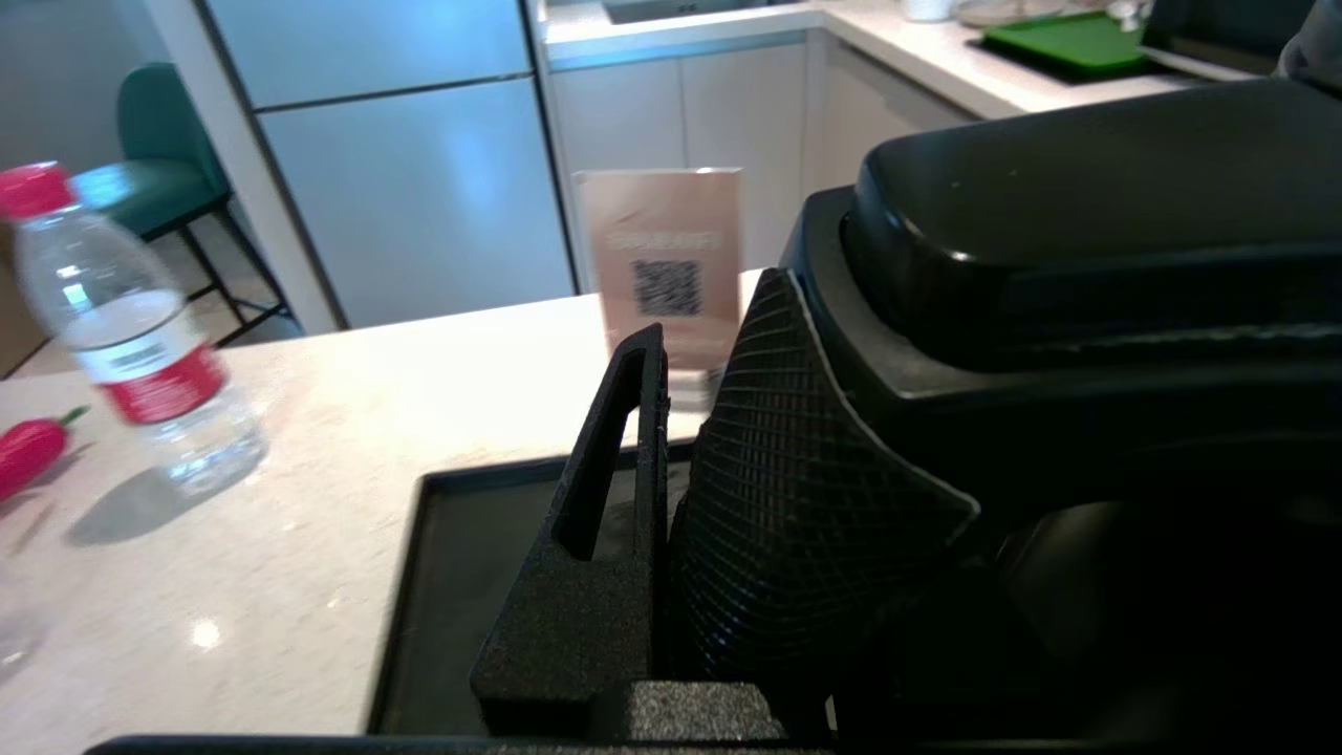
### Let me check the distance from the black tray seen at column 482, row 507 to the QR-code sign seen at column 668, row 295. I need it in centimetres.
around 18.4 cm

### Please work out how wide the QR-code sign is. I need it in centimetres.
around 4.4 cm

